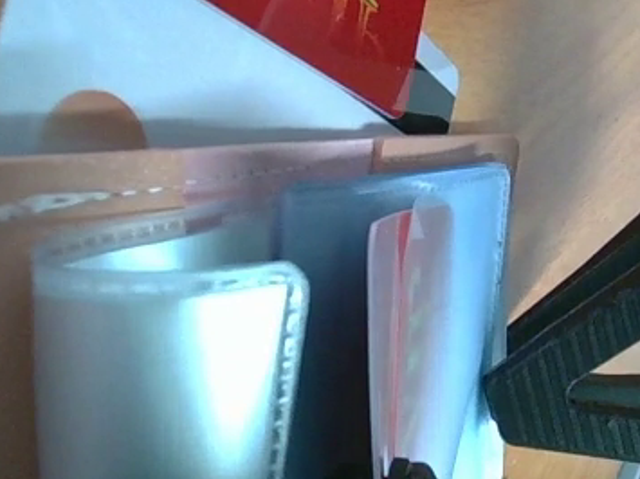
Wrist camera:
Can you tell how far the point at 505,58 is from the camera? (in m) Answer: 0.15m
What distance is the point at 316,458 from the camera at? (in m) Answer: 0.09m
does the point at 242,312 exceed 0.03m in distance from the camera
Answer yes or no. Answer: yes
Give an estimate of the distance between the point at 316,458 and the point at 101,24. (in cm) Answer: 6cm
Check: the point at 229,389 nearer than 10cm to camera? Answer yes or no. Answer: yes
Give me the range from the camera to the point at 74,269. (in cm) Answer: 6cm
